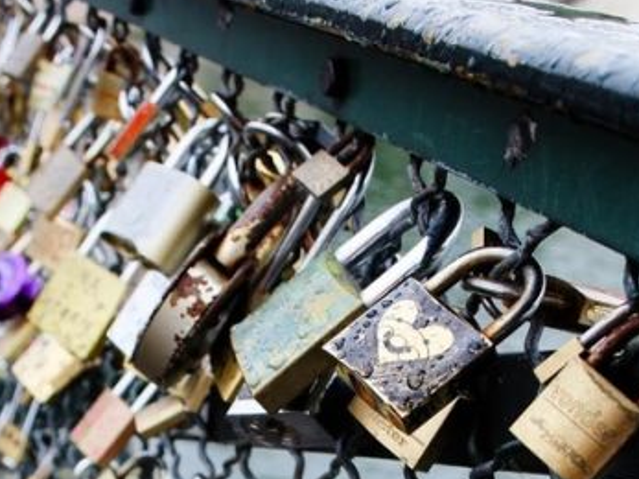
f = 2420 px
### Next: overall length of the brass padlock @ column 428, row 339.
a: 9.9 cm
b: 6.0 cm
b

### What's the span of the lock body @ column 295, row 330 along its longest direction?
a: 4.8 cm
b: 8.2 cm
a

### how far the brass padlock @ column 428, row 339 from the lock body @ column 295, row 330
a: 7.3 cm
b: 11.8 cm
a

